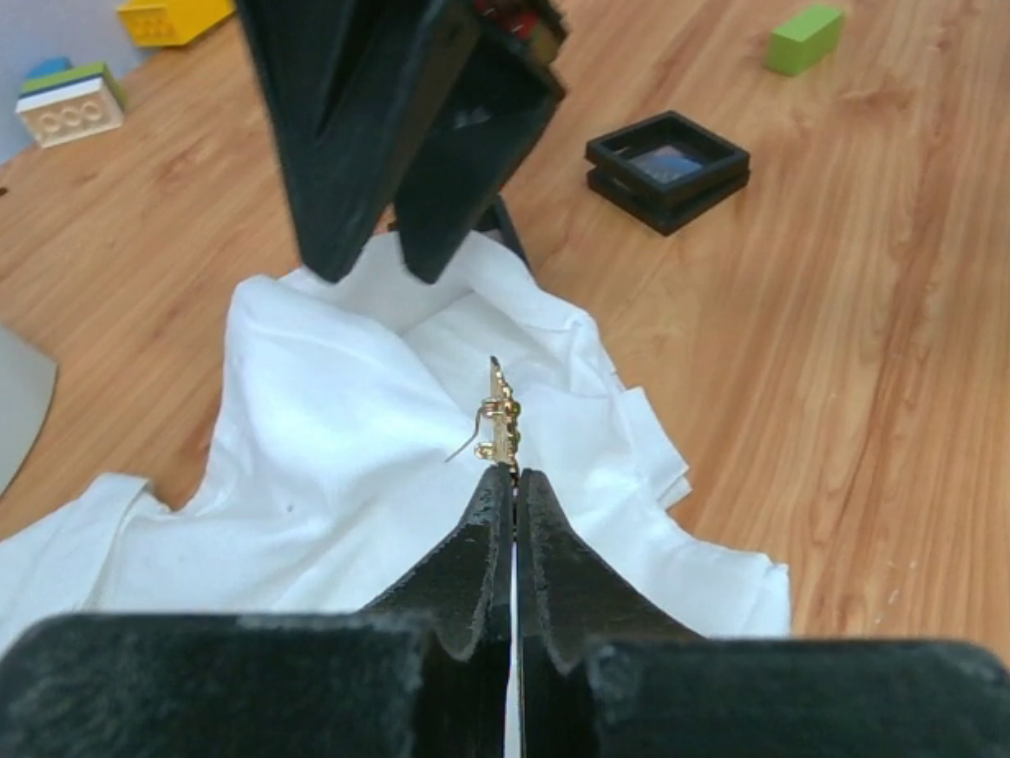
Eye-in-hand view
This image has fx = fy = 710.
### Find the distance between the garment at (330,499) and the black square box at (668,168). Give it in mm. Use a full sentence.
The distance of the garment at (330,499) from the black square box at (668,168) is about 291 millimetres.

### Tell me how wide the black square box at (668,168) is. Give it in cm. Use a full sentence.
The real width of the black square box at (668,168) is roughly 7.6 centimetres.

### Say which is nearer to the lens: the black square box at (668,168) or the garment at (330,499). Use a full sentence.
The black square box at (668,168) and the garment at (330,499) differ in depth, and the closer of them is the garment.

